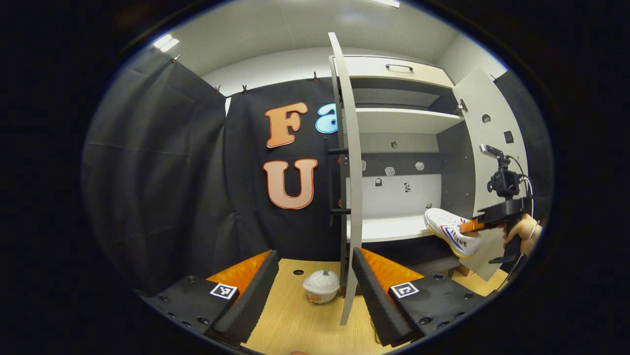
- the spot at <366, 287> depth: 8.5 centimeters
- camera depth of the spot at <201, 110>: 72.5 centimeters
- the spot at <366, 287> ↔ the spot at <288, 62> distance: 159.9 centimeters
- the spot at <228, 211> distance from lens: 88.4 centimeters
- depth to the spot at <190, 198>: 63.0 centimeters
